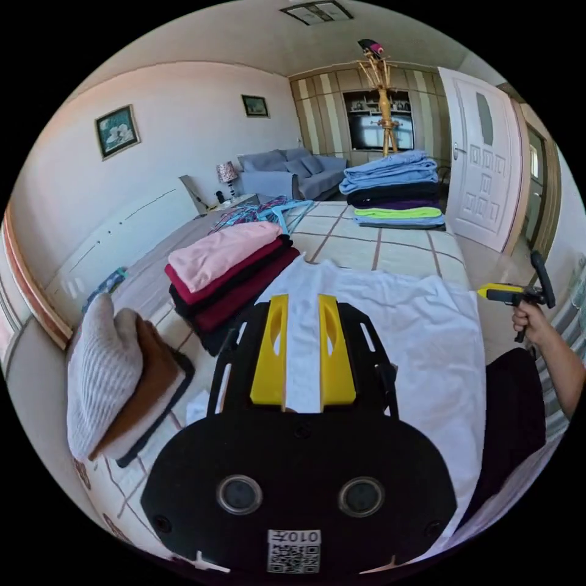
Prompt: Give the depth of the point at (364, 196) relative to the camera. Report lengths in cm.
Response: 57.7

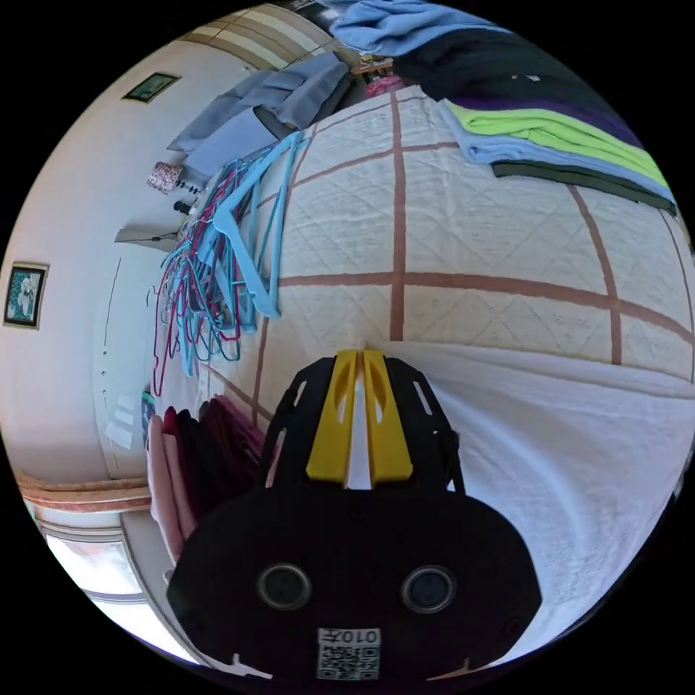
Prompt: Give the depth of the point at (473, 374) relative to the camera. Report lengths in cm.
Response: 13.9

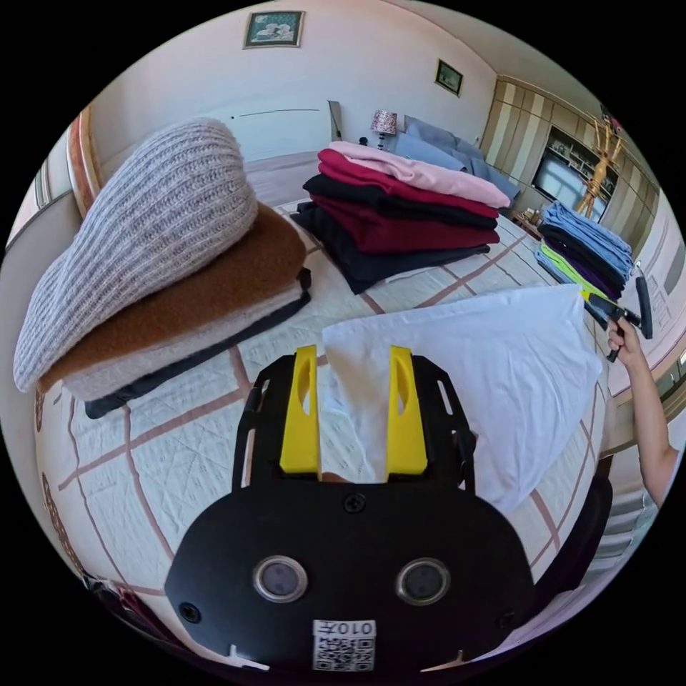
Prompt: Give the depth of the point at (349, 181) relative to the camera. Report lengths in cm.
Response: 23.1

